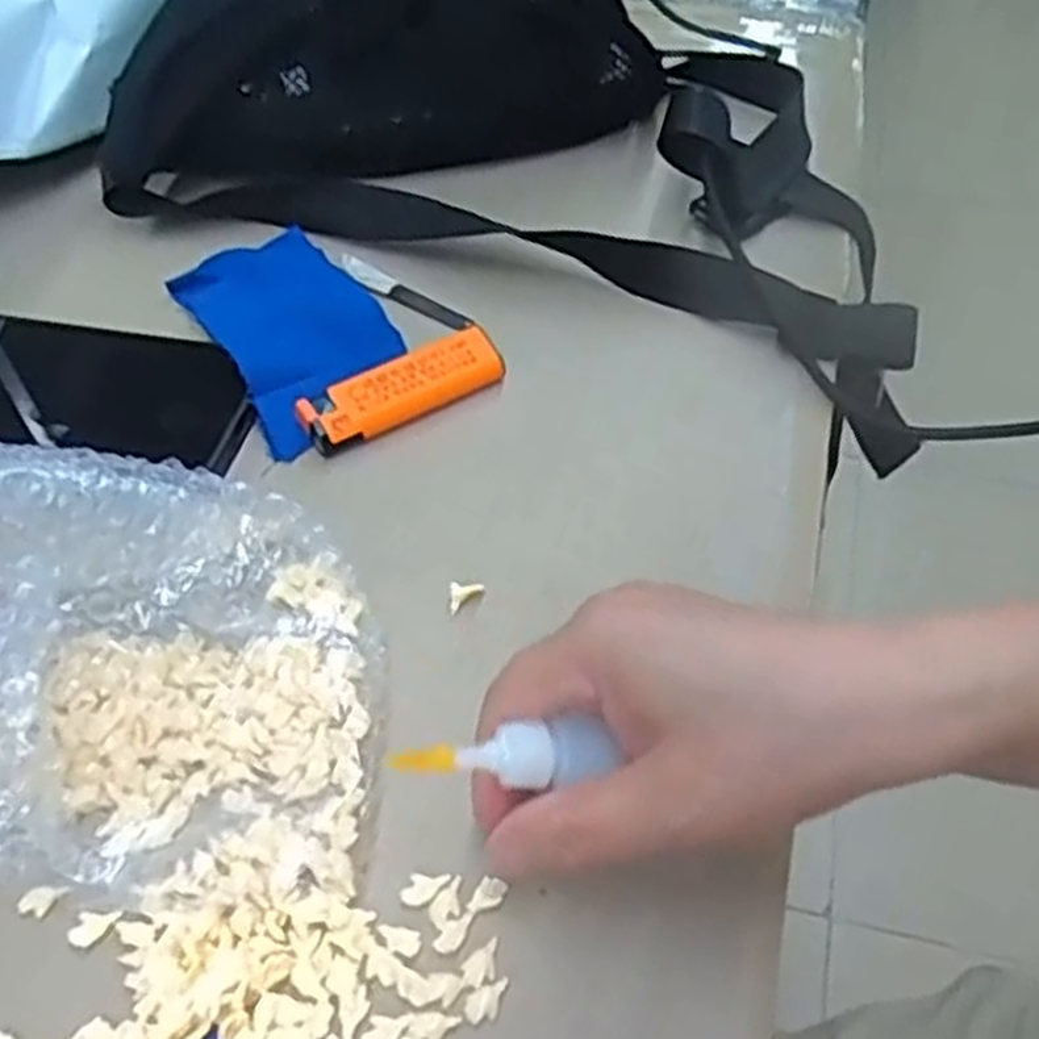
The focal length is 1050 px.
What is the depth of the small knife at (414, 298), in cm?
45.8
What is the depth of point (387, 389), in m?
0.404
